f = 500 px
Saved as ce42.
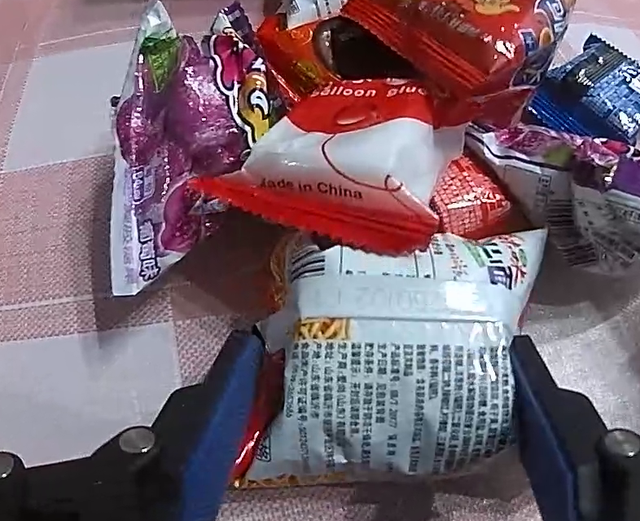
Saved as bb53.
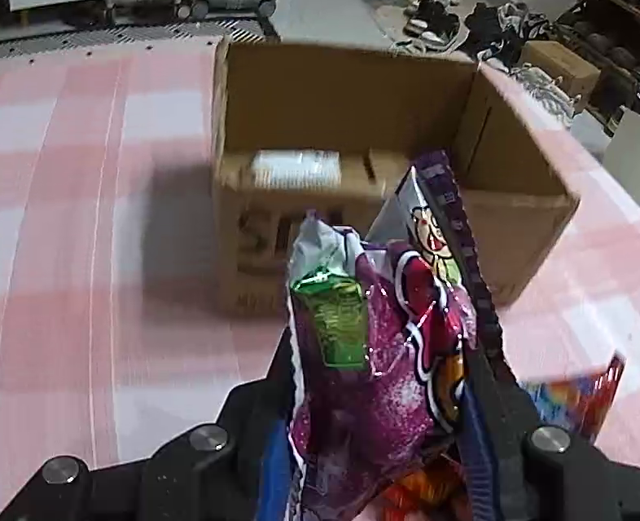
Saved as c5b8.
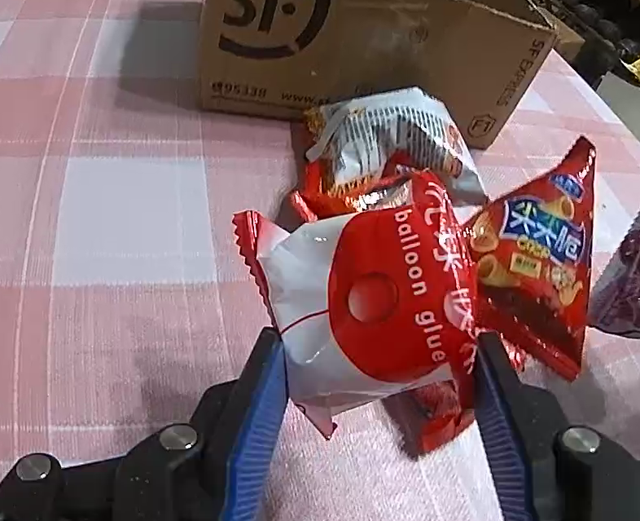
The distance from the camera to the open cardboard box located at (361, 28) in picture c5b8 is 0.282 meters.
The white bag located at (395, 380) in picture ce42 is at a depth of 0.119 meters.
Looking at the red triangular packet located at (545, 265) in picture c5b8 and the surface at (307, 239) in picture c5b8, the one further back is the red triangular packet located at (545, 265) in picture c5b8.
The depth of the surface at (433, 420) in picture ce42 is 0.114 meters.
